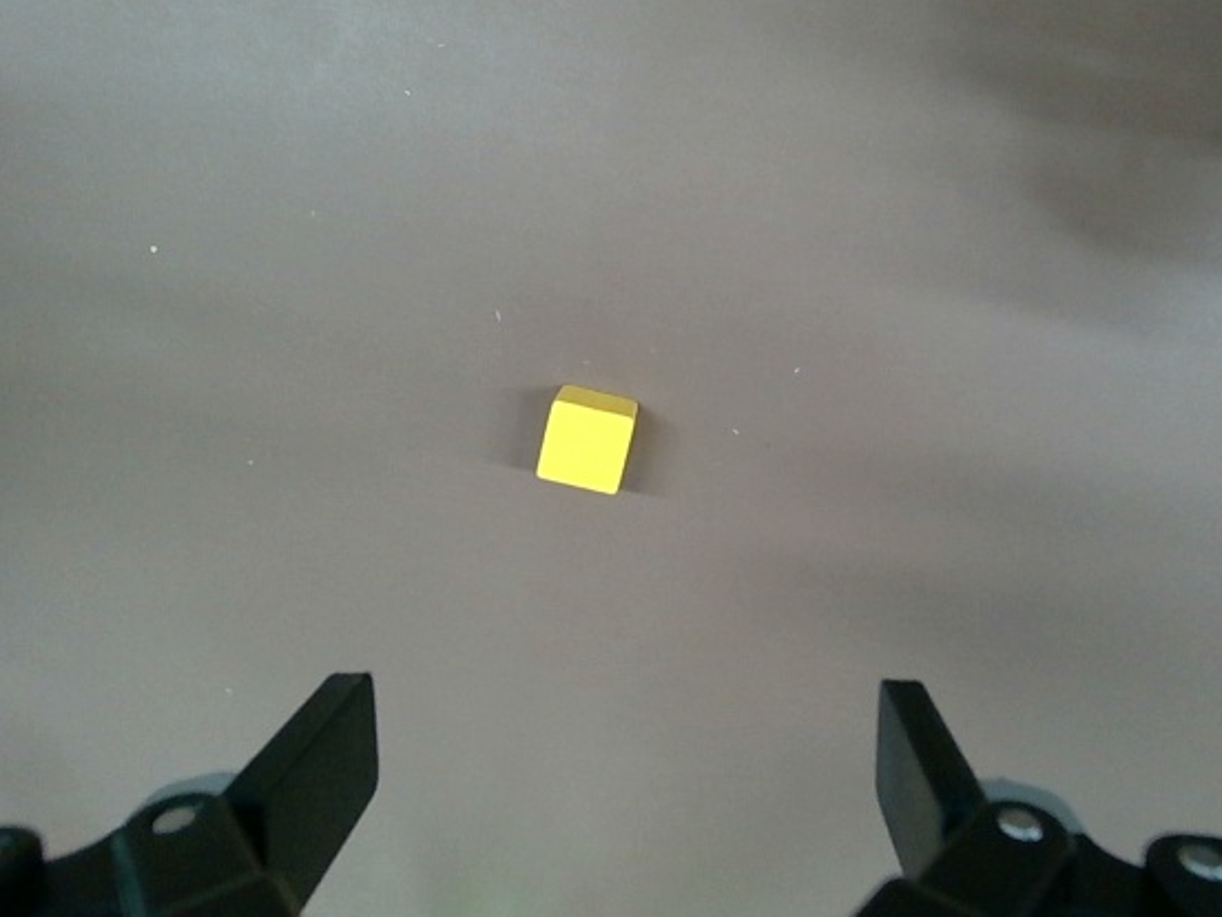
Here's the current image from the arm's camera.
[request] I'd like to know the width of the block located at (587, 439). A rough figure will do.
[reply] Approximately 0.05 m.
